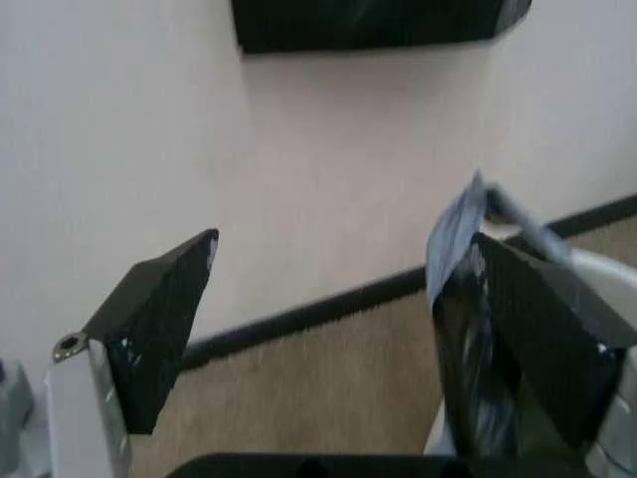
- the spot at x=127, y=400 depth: 7.8 cm
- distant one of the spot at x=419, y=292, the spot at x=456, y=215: the spot at x=419, y=292
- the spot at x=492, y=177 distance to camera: 53.1 cm
